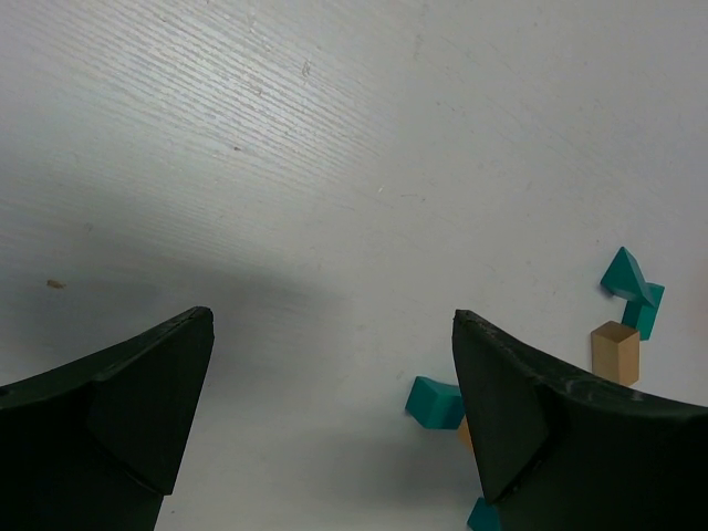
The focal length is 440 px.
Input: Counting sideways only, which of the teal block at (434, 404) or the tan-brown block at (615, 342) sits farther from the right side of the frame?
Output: the teal block
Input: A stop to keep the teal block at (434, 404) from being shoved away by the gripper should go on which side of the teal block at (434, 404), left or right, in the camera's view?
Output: right
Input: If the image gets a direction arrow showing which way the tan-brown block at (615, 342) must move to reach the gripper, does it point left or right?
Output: left
